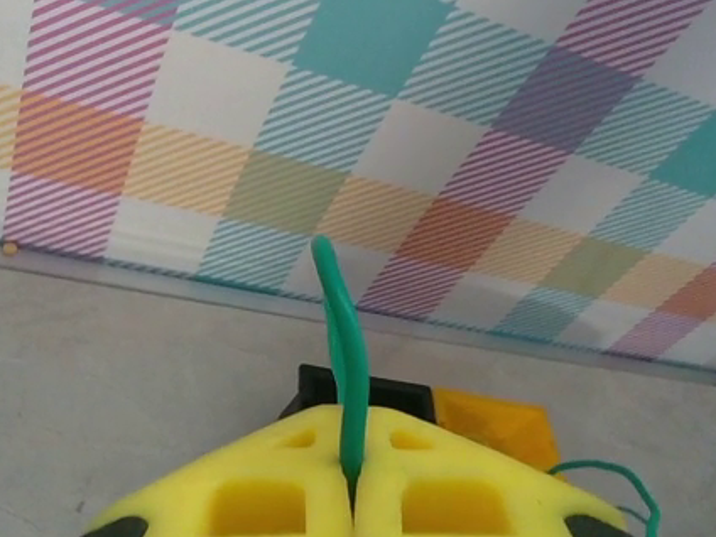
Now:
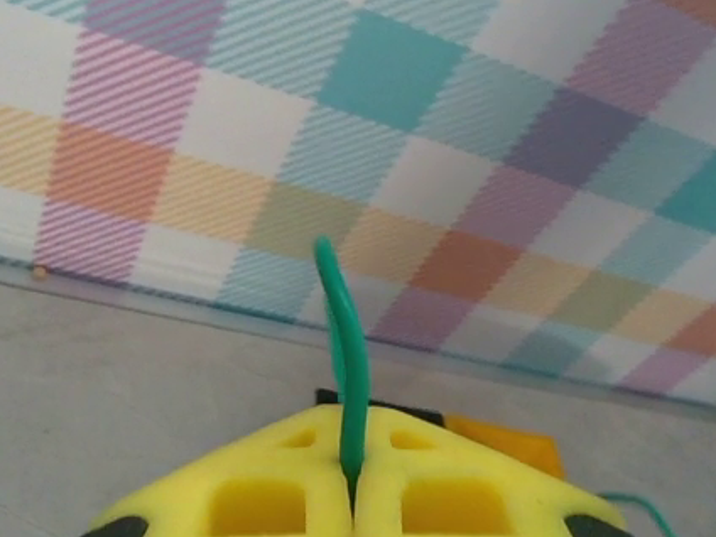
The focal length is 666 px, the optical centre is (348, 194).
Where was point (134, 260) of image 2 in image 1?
[108, 234]
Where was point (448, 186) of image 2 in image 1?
[434, 152]
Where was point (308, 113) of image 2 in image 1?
[285, 78]
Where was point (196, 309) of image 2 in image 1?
[176, 283]
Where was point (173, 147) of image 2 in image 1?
[142, 116]
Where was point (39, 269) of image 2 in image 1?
[9, 245]
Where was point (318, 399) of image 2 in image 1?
[302, 377]
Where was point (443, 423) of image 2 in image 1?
[433, 401]
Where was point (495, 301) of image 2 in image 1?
[484, 269]
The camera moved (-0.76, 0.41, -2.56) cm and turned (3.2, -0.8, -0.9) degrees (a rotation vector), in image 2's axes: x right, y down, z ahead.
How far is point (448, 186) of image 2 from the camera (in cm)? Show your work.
Same point in image 1: (434, 152)
Lens distortion: small
Without the rotation = (434, 152) rotated by (-3.2, 0.8, 0.9) degrees = (444, 191)
Parallax in y = 191 - 186 = 5 px, too small to triangulate
Depth ≈ 58.9 cm
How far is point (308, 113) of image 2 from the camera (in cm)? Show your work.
Same point in image 1: (285, 78)
Lens distortion: small
Without the rotation = (285, 78) rotated by (-3.2, 0.8, 0.9) degrees = (296, 115)
Parallax in x = 296 - 308 = -12 px
Pixels from centre = 296 - 348 = -52 px
Depth = (focal length · move right - pixels from centre · move ahead) / parallax = (666 · (-0.76) - (-52) · (-2.56)) / (-12) = (-506.16 - 133.12) / (-12) = -639.28 / (-12) = 53.3 cm
